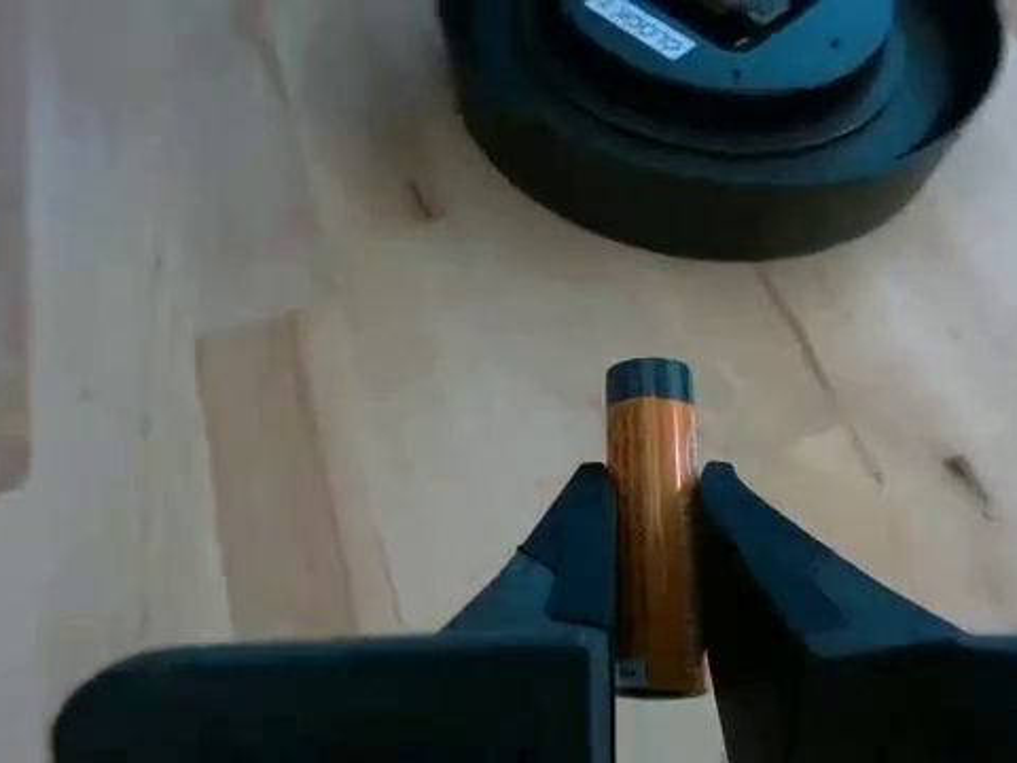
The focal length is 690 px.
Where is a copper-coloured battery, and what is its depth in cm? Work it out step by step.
Location: (651, 412)
Opposite edges: (649, 359), (660, 693)
Apparent size = √((660 − 649)² + (693 − 359)²) = 334 px
Physical size ≈ 4.7 cm
Distance from the camera = focal length × physical size ÷ apparent size = 690 × 4.7 ÷ 334 = 9.7 cm
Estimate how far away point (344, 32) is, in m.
0.274
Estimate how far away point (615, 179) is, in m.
0.210
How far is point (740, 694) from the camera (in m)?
0.078
